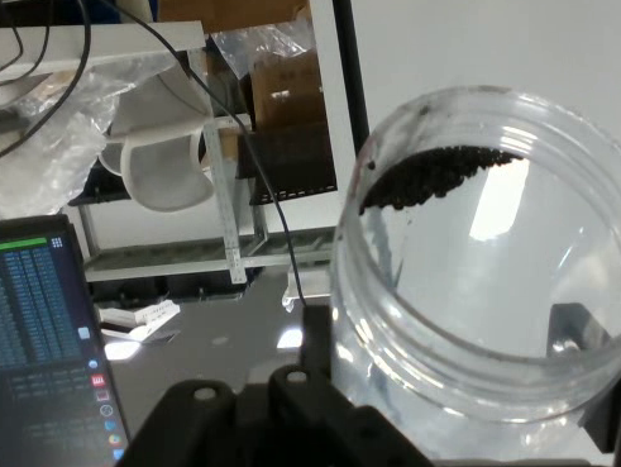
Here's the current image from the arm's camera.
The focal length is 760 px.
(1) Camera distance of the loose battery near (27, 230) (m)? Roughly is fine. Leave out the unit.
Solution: not in view
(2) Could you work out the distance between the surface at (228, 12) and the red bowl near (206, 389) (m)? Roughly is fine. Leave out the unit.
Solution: not visible
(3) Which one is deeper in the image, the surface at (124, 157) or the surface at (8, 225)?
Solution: surface at (124, 157)
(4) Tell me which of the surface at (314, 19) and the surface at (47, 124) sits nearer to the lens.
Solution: surface at (314, 19)
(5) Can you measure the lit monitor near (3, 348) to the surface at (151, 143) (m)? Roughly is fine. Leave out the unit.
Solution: 1.5
